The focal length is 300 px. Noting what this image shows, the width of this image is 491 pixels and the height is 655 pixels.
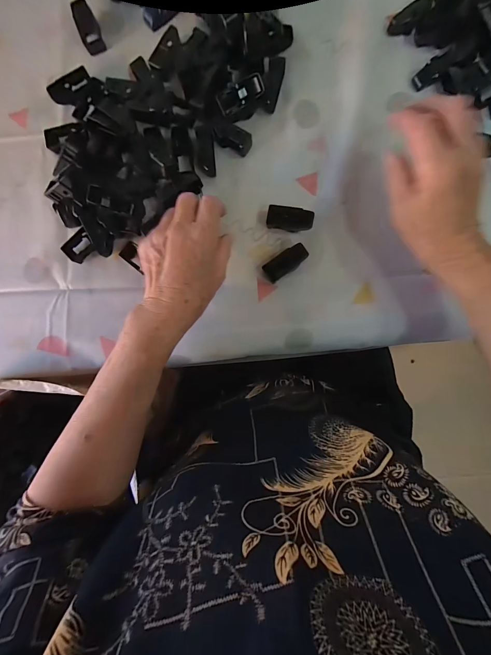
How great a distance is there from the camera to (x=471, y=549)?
0.196 m

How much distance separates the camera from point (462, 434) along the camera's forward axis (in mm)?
653

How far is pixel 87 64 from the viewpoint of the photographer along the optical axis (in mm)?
343

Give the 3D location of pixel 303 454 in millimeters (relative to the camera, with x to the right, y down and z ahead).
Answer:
(55, 120, 291)

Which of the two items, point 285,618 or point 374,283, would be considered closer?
point 285,618

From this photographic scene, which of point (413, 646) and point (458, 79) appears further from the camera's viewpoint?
point (458, 79)

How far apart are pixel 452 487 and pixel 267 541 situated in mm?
643

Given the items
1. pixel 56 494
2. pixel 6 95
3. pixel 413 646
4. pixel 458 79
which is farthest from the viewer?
pixel 6 95

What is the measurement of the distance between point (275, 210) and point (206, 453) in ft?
0.860

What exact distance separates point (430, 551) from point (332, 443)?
103mm

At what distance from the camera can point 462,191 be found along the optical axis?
24.1 cm

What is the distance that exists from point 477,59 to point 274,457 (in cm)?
46.2

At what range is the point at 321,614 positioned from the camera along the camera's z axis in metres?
0.160

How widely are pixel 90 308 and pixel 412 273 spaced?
36.5 centimetres

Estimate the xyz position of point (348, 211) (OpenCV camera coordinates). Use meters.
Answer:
(0.115, -0.130, 0.333)

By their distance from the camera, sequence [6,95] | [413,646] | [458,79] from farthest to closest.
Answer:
[6,95]
[458,79]
[413,646]

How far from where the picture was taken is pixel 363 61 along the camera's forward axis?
32.1cm

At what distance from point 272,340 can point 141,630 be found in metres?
0.268

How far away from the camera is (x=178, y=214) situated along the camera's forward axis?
0.289 meters

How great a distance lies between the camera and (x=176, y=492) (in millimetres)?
253

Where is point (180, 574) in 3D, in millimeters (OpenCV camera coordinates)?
(-40, 152, 193)

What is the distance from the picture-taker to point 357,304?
1.138ft

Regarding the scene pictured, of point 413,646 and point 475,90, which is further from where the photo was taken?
point 475,90
